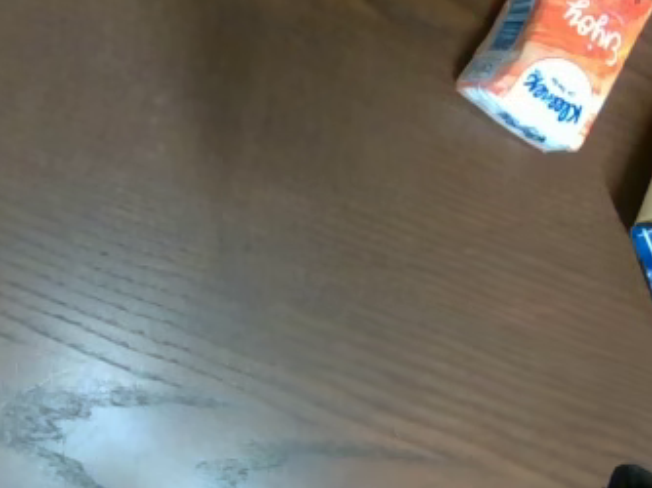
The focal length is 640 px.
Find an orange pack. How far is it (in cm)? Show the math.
Location: (539, 75)
Edge pixels: (504, 9), (617, 72)
Size in the image = √((617 − 504)² + (72 − 9)²) = 129 px
True size ≈ 5.2 cm
Depth = focal length × true size / size in the image = 640 × 5.2 / 129 = 25.8 cm
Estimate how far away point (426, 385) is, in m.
0.30
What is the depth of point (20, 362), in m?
0.27
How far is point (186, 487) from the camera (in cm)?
28.7
